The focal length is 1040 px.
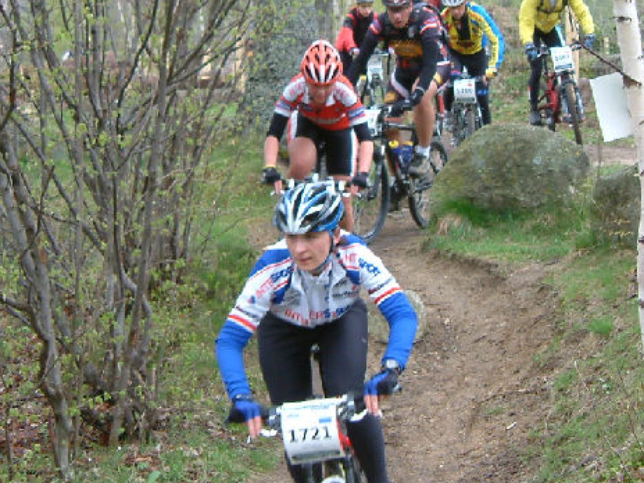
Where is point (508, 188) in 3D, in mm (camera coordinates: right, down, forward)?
(1987, -570, 11001)

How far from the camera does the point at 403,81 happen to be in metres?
11.5

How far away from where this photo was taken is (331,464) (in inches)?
184

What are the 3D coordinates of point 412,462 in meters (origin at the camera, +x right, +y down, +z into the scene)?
(0.61, 1.49, 6.99)

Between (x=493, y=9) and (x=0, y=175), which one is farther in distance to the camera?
(x=493, y=9)

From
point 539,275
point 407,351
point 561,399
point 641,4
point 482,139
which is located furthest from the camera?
point 641,4

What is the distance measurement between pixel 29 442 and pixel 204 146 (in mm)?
2432

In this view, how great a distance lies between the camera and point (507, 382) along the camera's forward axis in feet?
26.0

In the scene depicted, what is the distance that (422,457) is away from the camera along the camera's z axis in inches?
278

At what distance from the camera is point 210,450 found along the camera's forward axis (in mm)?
7130

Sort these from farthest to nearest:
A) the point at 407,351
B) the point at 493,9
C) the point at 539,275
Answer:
the point at 493,9 → the point at 539,275 → the point at 407,351

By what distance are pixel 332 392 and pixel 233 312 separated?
600 mm

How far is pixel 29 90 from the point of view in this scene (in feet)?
20.4

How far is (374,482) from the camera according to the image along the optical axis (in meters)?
4.92

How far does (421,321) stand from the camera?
9.04 m

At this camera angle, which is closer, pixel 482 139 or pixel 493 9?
pixel 482 139

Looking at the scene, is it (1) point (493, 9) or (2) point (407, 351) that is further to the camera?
(1) point (493, 9)

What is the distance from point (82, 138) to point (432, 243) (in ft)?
18.0

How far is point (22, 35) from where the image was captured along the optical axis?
6024 mm

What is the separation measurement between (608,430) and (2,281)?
3704 millimetres

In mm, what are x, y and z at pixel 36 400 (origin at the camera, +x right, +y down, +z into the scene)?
(-1670, 935, 6293)

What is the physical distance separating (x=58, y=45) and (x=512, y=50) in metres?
18.8

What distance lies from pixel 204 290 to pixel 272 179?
90.3 inches
